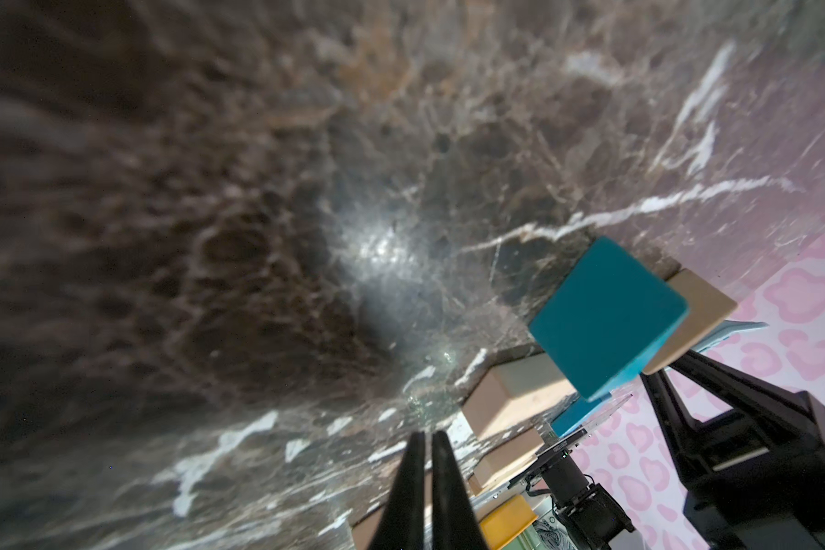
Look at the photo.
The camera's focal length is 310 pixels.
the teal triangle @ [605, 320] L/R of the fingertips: right
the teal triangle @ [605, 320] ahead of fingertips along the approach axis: 1.4 centimetres
